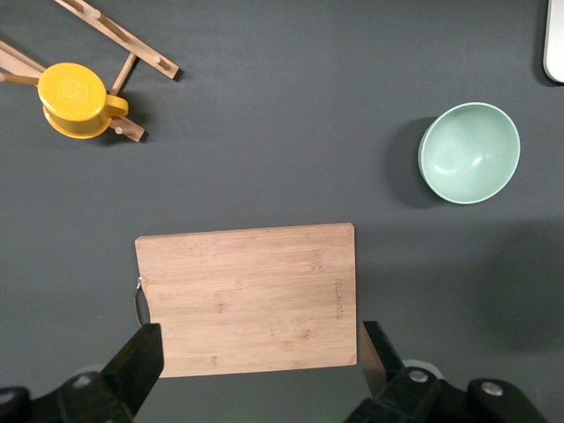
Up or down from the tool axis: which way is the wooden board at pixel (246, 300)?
Down
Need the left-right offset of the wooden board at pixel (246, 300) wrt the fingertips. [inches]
Left: 2.0 in
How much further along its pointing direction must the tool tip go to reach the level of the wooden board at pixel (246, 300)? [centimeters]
36.0 cm
